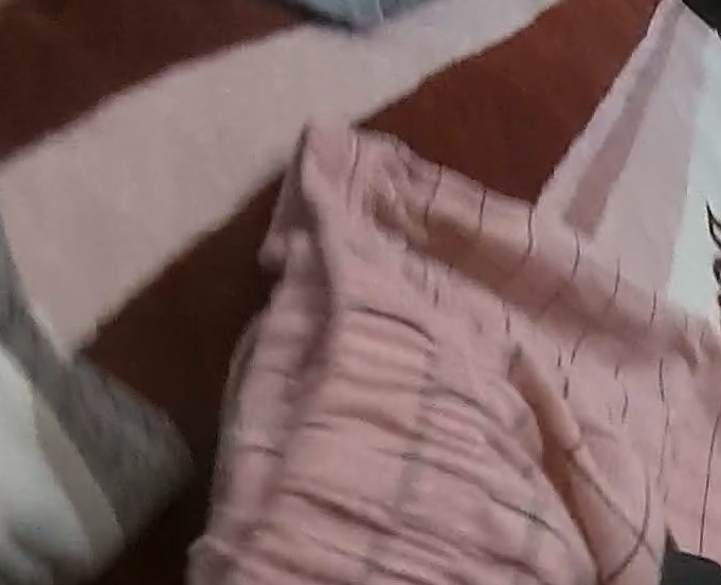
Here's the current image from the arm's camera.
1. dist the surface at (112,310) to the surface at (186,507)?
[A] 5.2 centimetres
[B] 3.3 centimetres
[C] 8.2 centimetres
A
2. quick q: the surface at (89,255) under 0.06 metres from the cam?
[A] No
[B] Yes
A
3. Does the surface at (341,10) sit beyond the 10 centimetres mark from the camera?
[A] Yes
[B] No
A
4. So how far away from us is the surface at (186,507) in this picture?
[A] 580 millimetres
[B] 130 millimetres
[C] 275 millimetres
B
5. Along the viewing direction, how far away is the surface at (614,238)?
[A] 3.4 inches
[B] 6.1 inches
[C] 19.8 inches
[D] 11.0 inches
D
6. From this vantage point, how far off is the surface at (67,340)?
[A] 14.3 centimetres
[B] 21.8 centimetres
A
